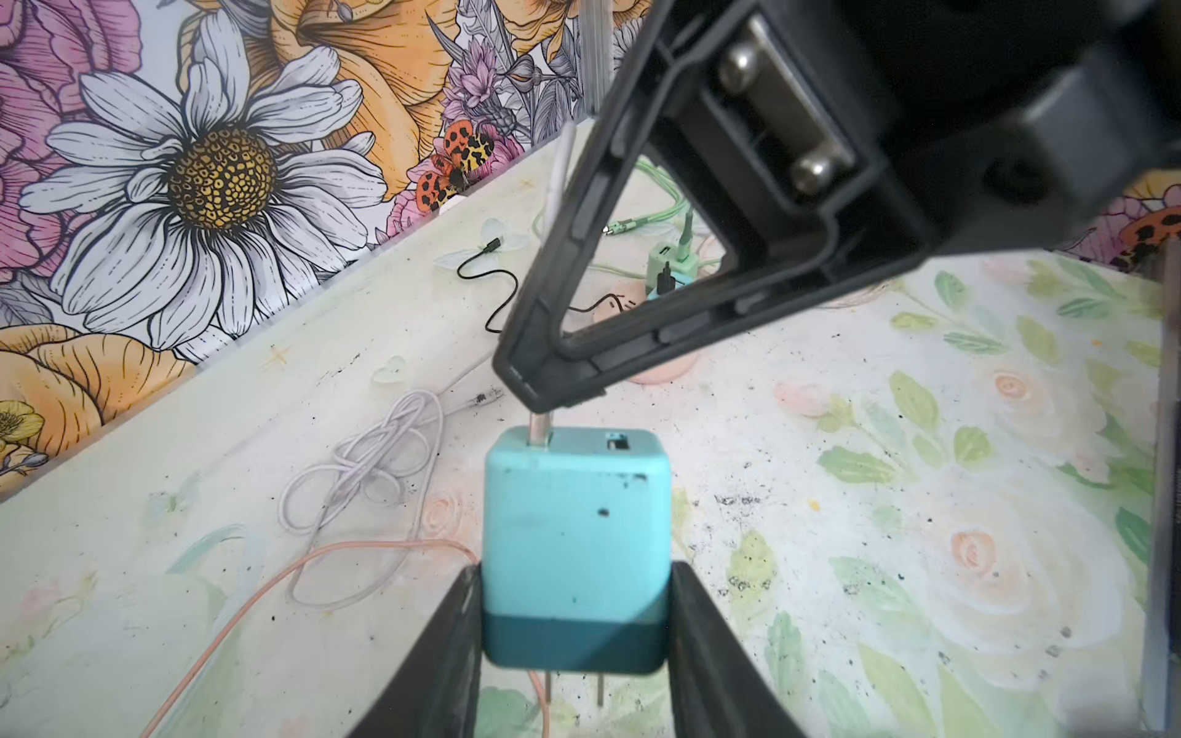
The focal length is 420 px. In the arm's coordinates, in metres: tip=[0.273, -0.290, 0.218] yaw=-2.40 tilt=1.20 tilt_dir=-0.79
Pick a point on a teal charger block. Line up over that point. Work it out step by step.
Teal charger block: pixel (576, 511)
Where the gripper would land: (572, 595)
Error right in the image ≈ 0.004 m
Error up in the image ≈ 0.010 m
Image right, in the arm's axes = (cos(yaw), sin(yaw)) = (cos(-2.40), sin(-2.40)) = (-0.737, -0.675)
Image up, in the arm's axes = (-sin(yaw), cos(yaw)) = (0.675, -0.737)
Move = error right · image right + error up · image up = 0.004 · (-0.737, -0.675) + 0.010 · (0.675, -0.737) = (0.004, -0.010) m
New position = tip + move = (0.273, -0.290) + (0.004, -0.010) = (0.277, -0.300) m
Length of the move = √(0.004² + (-0.010)²) = 0.011 m
Lined up to begin with (within 0.02 m)? 0.011 < 0.02, so yes
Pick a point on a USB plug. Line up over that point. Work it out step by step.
USB plug: pixel (540, 434)
Where the gripper would land: (572, 595)
Error right in the image ≈ -0.004 m
Error up in the image ≈ 0.024 m
Image right, in the arm's axes = (cos(yaw), sin(yaw)) = (cos(-2.40), sin(-2.40)) = (-0.737, -0.675)
Image up, in the arm's axes = (-sin(yaw), cos(yaw)) = (0.675, -0.737)
Move = error right · image right + error up · image up = -0.004 · (-0.737, -0.675) + 0.024 · (0.675, -0.737) = (0.019, -0.015) m
New position = tip + move = (0.273, -0.290) + (0.019, -0.015) = (0.292, -0.305) m
Length of the move = √(0.019² + (-0.015)²) = 0.024 m
Lined up to begin with (within 0.02 m)? 0.024 ≥ 0.02, so no
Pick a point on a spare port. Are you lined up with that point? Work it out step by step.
Spare port: pixel (617, 440)
Where the gripper would land: (572, 595)
Error right in the image ≈ 0.013 m
Error up in the image ≈ 0.026 m
Image right, in the arm's axes = (cos(yaw), sin(yaw)) = (cos(-2.40), sin(-2.40)) = (-0.737, -0.675)
Image up, in the arm's axes = (-sin(yaw), cos(yaw)) = (0.675, -0.737)
Move = error right · image right + error up · image up = 0.013 · (-0.737, -0.675) + 0.026 · (0.675, -0.737) = (0.008, -0.028) m
New position = tip + move = (0.273, -0.290) + (0.008, -0.028) = (0.281, -0.318) m
Length of the move = √(0.008² + (-0.028)²) = 0.029 m
Lined up (within 0.02 m)? 0.029 ≥ 0.02, so no
